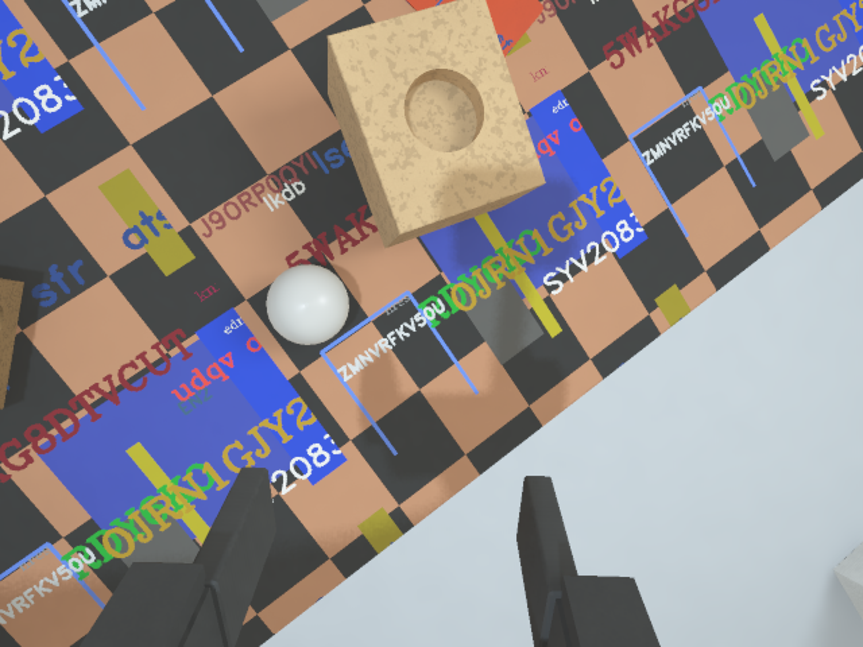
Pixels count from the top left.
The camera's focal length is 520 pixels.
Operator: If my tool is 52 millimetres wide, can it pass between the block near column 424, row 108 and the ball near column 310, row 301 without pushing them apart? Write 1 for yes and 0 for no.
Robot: 0
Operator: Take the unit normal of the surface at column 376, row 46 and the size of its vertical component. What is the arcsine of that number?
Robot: 90°
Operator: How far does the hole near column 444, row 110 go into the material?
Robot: 12 millimetres
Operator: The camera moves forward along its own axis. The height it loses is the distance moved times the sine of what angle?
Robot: 79°
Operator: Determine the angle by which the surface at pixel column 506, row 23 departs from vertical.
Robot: 90°
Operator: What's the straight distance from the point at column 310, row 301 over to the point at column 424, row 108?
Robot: 102 millimetres
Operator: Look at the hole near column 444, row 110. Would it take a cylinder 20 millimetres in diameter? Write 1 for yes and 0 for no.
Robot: 1
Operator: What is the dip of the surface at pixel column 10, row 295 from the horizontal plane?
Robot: 90°
